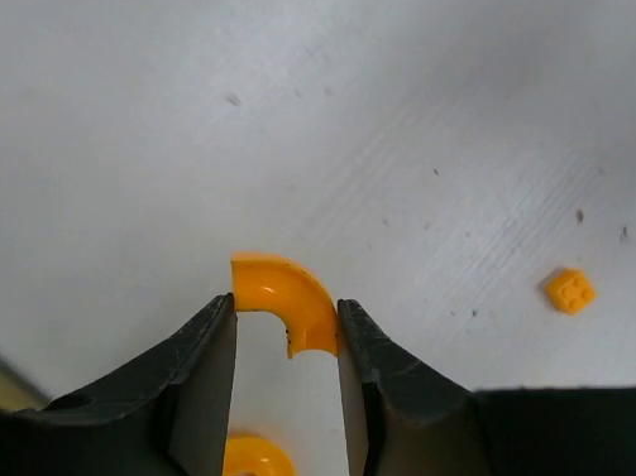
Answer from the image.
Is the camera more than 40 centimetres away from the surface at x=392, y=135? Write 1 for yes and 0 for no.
0
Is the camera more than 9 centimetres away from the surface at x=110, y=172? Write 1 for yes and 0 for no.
1
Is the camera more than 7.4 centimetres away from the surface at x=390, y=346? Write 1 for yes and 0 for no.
1
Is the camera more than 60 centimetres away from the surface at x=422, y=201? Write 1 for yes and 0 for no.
0
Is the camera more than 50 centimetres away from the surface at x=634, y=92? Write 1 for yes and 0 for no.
0
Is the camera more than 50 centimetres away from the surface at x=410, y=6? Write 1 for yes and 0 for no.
0
